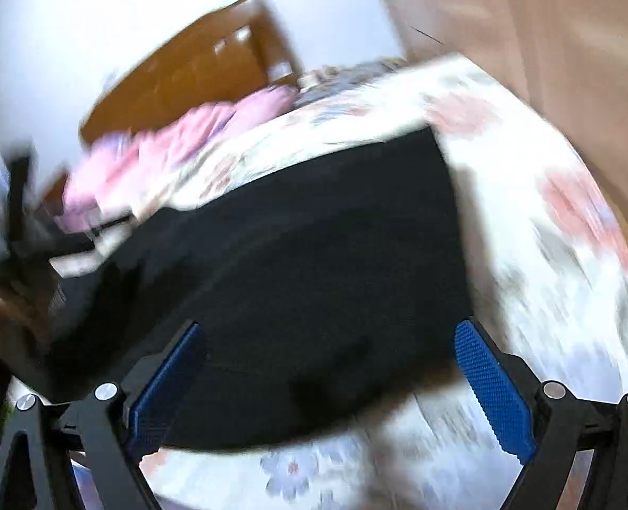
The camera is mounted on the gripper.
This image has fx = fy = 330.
Q1. Tell me the distance between the camera and the spot at pixel [244, 29]. (in millimeters) Reply in plain English.
A1. The picture puts the spot at pixel [244, 29] at a depth of 1399 mm.

Q2. Tell me the distance between the camera and the spot at pixel [270, 494]. (in millimeters) Reply in plain English.
A2. The picture puts the spot at pixel [270, 494] at a depth of 127 mm.

Q3. Tell me the distance between the camera and the spot at pixel [429, 399]. (in millimeters) Reply in plain English.
A3. The picture puts the spot at pixel [429, 399] at a depth of 131 mm.

Q4. Tell me the distance between the camera and the spot at pixel [477, 59]. (in millimeters) Reply in plain English.
A4. The picture puts the spot at pixel [477, 59] at a depth of 382 mm.

Q5. Tell me the distance between the camera and the spot at pixel [180, 38]. (in millimeters) Reply in plain English.
A5. The picture puts the spot at pixel [180, 38] at a depth of 1484 mm.

Q6. Tell me the distance between the camera and the spot at pixel [388, 488]. (in millimeters) Reply in plain English.
A6. The picture puts the spot at pixel [388, 488] at a depth of 110 mm.

Q7. Could you estimate how far the spot at pixel [566, 146] is from the camera? (in millimeters) Reply in plain English.
A7. Relative to the camera, the spot at pixel [566, 146] sits at a depth of 189 mm.

Q8. Length of the straight line joining the spot at pixel [270, 494] and the spot at pixel [244, 29]? (in millimeters) Reply in plain English.
A8. The vector from the spot at pixel [270, 494] to the spot at pixel [244, 29] has a length of 1848 mm.

